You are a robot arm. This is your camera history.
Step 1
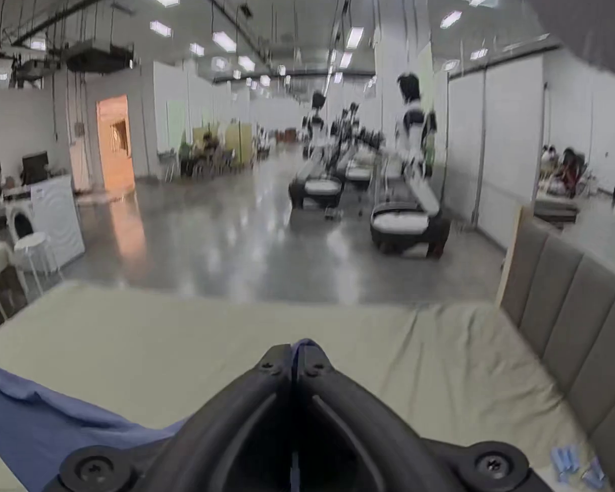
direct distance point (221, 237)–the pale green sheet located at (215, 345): 242 cm
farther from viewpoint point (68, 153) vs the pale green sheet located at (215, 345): point (68, 153)
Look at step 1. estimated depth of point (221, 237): 312 cm
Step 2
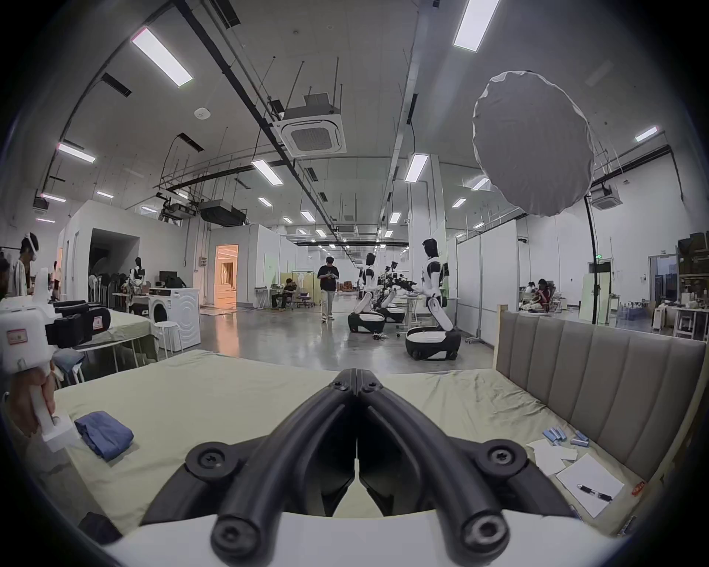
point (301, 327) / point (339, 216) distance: 602 cm
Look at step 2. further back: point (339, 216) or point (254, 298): point (339, 216)
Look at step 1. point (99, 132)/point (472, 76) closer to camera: point (472, 76)
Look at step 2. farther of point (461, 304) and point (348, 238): point (348, 238)
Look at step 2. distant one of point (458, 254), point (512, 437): point (458, 254)
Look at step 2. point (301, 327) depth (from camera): 466 cm
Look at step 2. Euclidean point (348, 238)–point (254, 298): 459 cm
